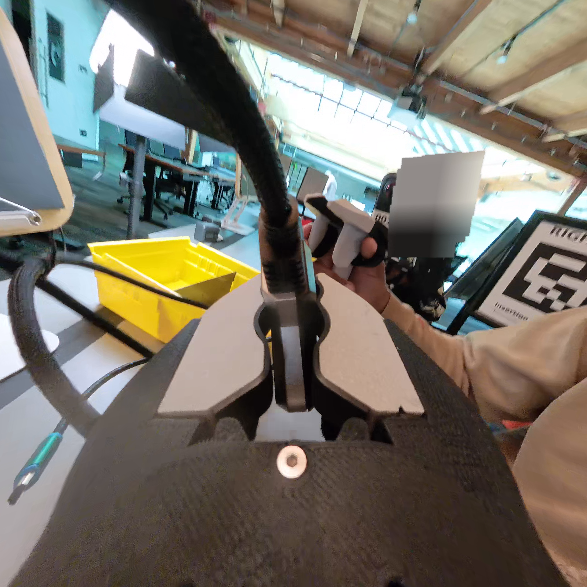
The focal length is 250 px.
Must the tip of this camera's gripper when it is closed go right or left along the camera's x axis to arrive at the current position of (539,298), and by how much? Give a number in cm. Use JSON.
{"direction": "right", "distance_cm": 61.3}

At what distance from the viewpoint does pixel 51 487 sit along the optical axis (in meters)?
0.205

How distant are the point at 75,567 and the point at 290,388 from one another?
66 mm

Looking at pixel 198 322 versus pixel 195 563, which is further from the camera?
pixel 198 322

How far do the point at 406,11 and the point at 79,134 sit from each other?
5.678m

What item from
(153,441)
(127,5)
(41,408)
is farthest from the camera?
(41,408)

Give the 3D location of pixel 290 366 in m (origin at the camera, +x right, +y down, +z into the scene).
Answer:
(-0.001, 0.028, 0.094)

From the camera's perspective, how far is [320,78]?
4997 mm

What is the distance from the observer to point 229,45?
474.0 cm

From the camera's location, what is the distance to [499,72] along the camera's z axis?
355.6 cm

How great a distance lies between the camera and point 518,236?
0.646 m

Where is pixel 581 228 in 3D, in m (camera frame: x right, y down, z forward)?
(0.658, -0.149, 0.564)

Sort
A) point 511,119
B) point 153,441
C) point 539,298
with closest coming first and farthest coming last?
1. point 153,441
2. point 539,298
3. point 511,119

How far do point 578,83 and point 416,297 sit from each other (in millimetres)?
4636

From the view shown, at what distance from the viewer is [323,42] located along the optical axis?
4.122 m

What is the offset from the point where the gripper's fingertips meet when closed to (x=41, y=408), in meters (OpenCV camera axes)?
(-0.259, 0.127, 0.109)

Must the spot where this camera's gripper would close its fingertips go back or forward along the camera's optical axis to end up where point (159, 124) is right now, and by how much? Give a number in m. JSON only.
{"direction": "forward", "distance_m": 0.442}

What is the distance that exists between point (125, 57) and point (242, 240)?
2.382 feet

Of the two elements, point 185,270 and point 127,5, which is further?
point 185,270

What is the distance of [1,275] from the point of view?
4.644ft

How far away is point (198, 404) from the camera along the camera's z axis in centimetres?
6.4

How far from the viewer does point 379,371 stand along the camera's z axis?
0.074 meters

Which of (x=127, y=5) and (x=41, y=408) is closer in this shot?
(x=127, y=5)

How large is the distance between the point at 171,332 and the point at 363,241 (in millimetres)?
303

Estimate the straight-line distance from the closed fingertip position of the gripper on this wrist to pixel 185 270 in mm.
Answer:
497

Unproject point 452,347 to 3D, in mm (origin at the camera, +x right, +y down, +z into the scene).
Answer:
(265, 91, 412)

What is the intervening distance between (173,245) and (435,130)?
6.334 m
